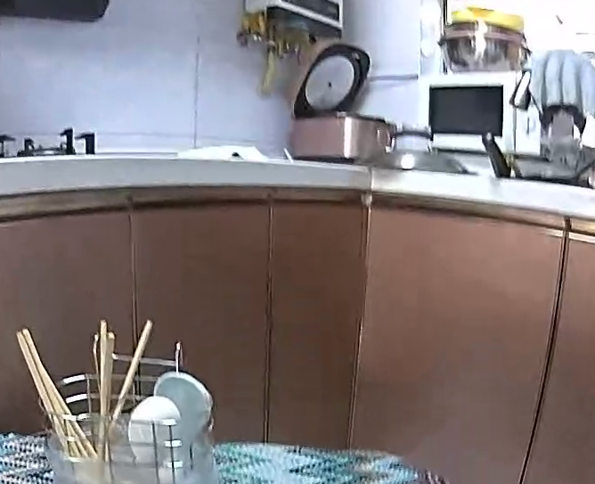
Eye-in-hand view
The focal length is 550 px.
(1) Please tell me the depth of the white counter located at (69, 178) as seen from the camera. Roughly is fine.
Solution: around 68 centimeters
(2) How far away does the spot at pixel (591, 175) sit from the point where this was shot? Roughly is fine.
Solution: around 121 centimeters
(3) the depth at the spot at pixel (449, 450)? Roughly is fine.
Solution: around 111 centimeters
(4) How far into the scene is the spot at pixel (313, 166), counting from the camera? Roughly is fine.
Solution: around 106 centimeters
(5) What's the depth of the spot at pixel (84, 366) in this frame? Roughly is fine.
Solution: around 72 centimeters
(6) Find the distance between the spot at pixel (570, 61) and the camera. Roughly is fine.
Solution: around 121 centimeters
